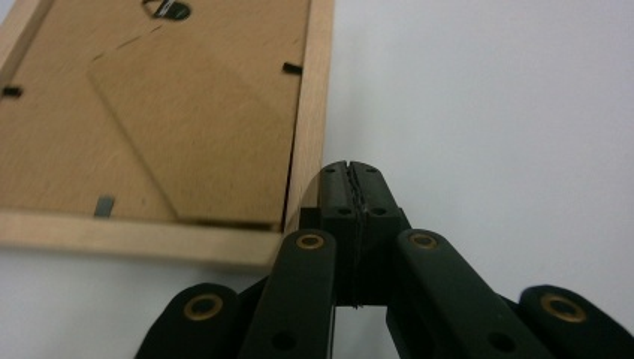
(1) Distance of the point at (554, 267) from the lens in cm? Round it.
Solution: 14 cm
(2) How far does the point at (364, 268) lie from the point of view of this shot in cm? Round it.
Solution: 8 cm
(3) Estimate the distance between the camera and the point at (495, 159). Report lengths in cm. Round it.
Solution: 15 cm
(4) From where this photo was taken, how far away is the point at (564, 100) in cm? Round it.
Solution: 17 cm
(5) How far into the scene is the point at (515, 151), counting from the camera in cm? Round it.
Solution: 16 cm
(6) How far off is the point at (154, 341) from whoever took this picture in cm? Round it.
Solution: 5 cm
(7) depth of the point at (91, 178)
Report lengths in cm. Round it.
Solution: 13 cm
